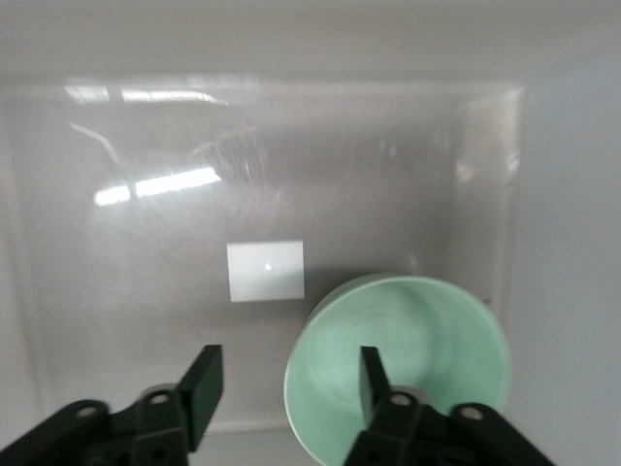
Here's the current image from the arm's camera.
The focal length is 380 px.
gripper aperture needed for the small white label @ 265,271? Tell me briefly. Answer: To grasp the small white label @ 265,271, the gripper must open about 46 mm.
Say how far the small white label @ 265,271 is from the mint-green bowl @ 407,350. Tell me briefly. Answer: The 3D distance between the small white label @ 265,271 and the mint-green bowl @ 407,350 comes to 107 mm.
